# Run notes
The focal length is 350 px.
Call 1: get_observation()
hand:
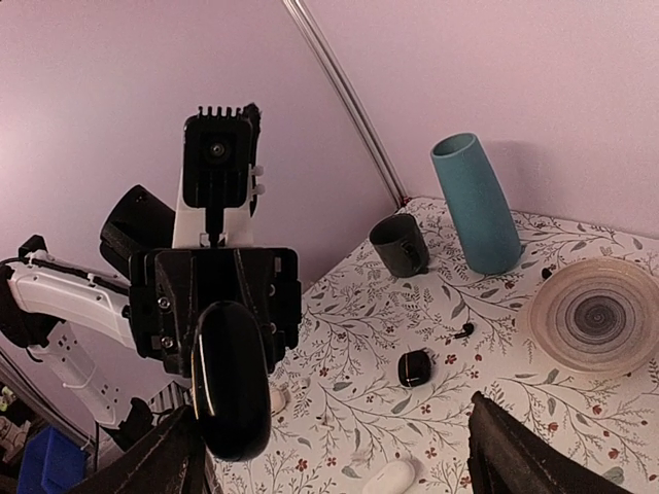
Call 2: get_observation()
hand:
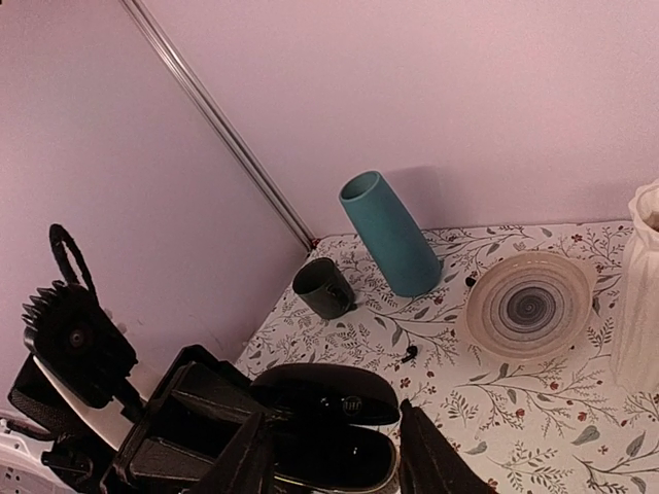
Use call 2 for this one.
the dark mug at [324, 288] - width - 8 centimeters
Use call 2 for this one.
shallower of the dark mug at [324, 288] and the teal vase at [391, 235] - The teal vase
